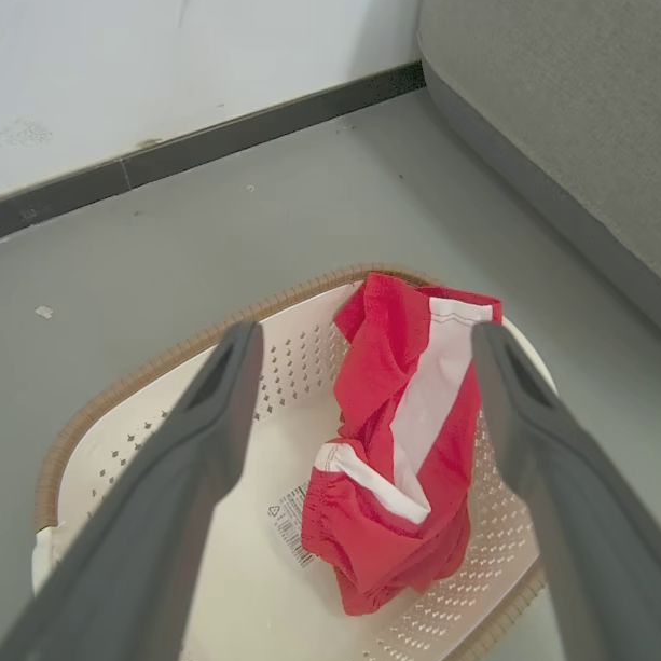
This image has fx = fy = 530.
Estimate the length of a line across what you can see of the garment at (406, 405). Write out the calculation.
Physical span: about 23.0 cm
Endpoints: (371, 612), (426, 288)
Apparent span = sqrt((426 - 371)^2 + (612 - 288)^2) = 329 px
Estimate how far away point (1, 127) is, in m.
0.472
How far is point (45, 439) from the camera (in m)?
0.438
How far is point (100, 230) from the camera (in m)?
0.566
